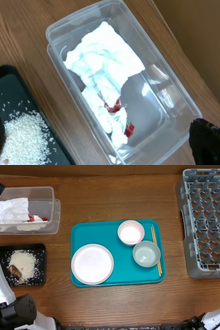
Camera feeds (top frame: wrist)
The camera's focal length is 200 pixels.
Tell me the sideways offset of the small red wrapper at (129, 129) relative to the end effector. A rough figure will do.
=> 7cm right
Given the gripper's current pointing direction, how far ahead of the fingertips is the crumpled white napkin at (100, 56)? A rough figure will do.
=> 33cm
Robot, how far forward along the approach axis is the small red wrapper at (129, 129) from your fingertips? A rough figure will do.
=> 23cm
